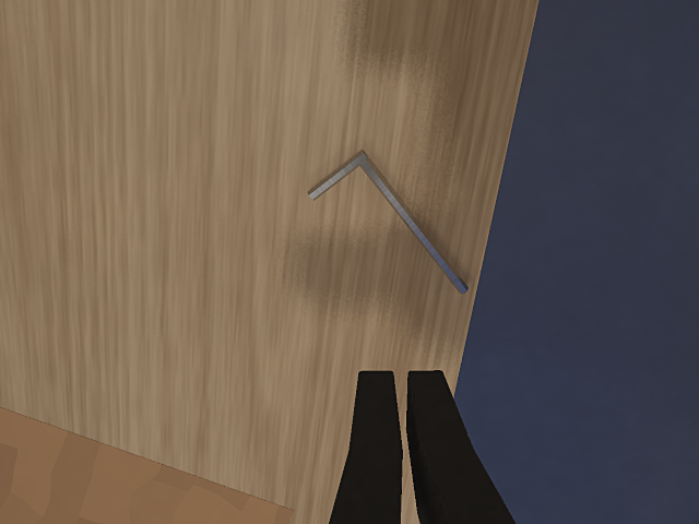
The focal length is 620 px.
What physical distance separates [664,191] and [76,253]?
1.199 meters

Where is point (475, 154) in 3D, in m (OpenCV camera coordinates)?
(0.047, -0.040, 0.228)

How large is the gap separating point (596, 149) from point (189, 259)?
1085 millimetres

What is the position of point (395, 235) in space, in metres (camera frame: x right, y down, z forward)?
(0.018, -0.010, 0.239)

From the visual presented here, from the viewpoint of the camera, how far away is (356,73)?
0.714 feet

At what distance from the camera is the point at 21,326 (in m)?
0.255

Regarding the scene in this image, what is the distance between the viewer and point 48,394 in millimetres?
267

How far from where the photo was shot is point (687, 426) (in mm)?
1391

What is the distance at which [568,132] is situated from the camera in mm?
1154

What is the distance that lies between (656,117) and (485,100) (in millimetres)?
1080

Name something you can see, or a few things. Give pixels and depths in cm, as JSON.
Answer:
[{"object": "hex key", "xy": [397, 206], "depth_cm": 23.1}]

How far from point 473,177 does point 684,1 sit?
108.2 centimetres

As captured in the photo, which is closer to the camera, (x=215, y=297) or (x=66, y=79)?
(x=66, y=79)

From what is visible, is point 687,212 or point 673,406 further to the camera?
point 673,406

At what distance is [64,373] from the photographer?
0.864 ft

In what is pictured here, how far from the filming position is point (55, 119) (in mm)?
224

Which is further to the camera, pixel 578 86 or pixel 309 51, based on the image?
pixel 578 86

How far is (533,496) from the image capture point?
4.812 feet
